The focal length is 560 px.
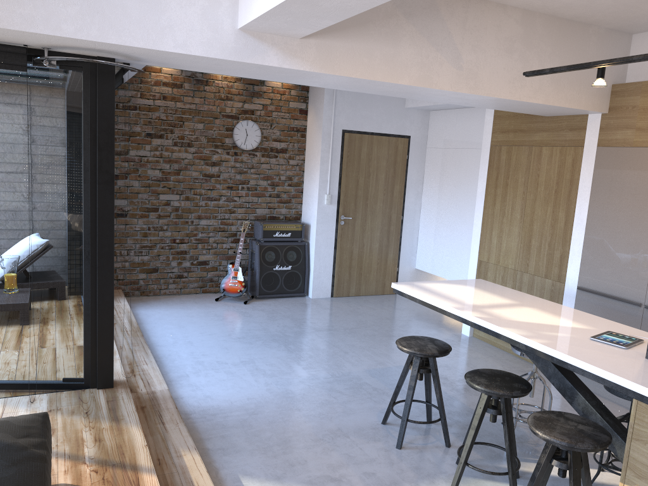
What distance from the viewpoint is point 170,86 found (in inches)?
252

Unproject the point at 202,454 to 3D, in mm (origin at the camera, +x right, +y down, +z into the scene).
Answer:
(-709, 1187, 3282)

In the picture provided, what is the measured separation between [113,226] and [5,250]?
2.16 ft

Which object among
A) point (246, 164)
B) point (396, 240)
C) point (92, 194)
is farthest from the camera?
point (396, 240)

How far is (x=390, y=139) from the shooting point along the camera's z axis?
720 cm

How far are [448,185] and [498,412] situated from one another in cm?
445

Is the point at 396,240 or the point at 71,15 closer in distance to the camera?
the point at 71,15

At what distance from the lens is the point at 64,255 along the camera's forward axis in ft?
11.4

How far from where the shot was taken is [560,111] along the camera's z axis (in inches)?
177

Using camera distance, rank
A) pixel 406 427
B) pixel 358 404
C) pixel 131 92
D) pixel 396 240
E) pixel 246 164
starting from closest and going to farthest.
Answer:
pixel 406 427, pixel 358 404, pixel 131 92, pixel 246 164, pixel 396 240

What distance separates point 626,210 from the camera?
14.1 feet

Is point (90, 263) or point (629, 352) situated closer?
point (629, 352)

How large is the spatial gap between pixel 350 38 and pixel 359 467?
8.33ft

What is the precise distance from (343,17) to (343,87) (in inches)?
49.2

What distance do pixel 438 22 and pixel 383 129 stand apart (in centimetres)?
353

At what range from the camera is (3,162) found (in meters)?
3.33

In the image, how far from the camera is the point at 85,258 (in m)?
3.47

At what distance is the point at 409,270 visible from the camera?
7.70 metres

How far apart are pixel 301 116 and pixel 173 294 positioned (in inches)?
108

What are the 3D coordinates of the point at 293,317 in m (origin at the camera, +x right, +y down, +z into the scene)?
(-0.34, 0.73, 6.21)

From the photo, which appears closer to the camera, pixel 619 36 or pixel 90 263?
pixel 90 263

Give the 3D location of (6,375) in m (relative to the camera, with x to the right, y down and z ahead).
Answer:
(-2.00, 0.78, 3.54)

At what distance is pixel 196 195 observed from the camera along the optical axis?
673 centimetres
